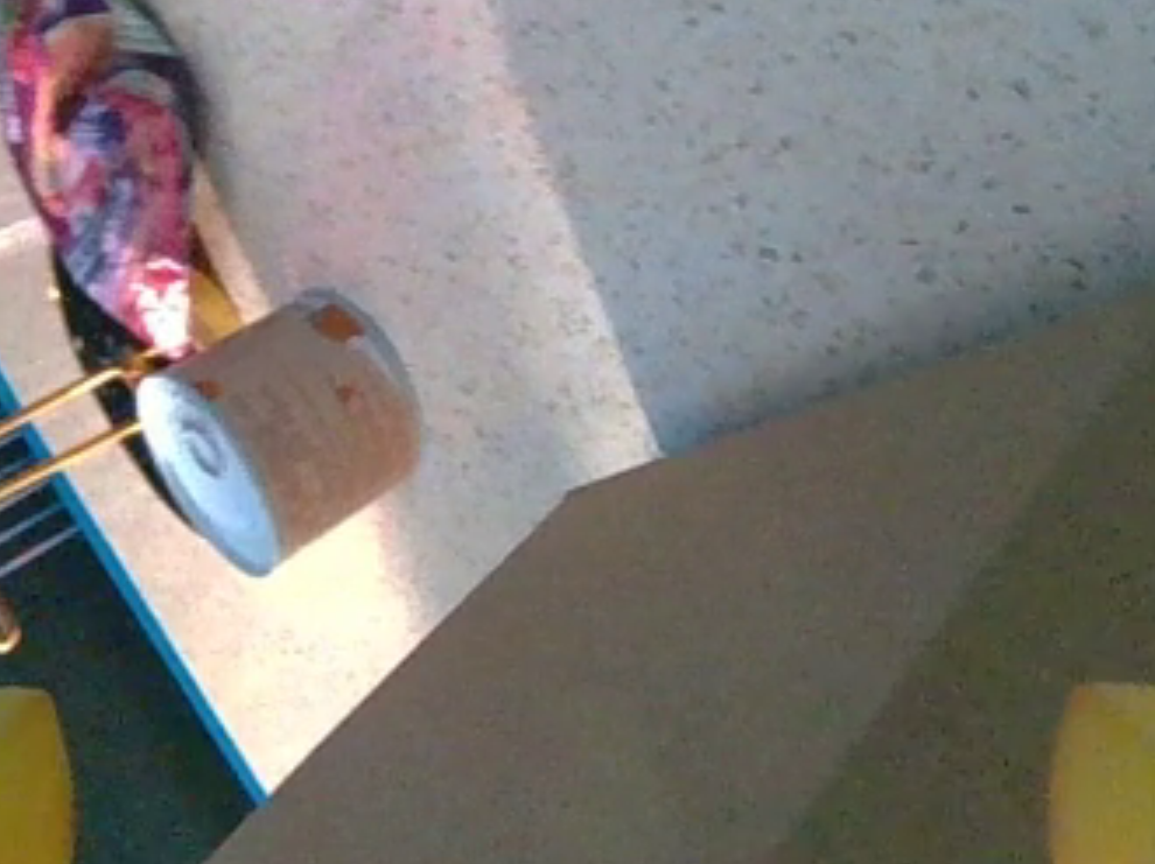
[request] Who's closer to the camera, the small can or the cardboard at <691, 802>?
[reply] cardboard
[request] Can the hand, opened 3 cm, get around the small can? Write 1 for yes and 0 for no.
[reply] 0
[request] What's the z-distance of the purple packet from the camera in centimeters?
[reply] 44.5
[request] How far from the purple packet at <92, 85> is the small can at <278, 428> in centimeters?
[reply] 12.9
